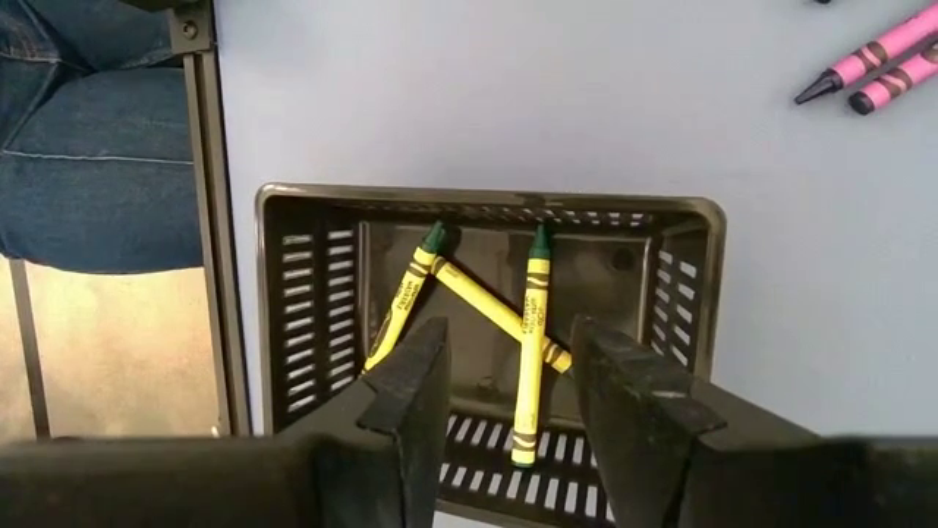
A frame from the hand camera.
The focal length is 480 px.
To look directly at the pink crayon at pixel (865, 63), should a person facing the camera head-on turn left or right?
Left

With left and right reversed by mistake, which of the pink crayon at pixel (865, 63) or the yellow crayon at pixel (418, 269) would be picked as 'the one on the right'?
The yellow crayon

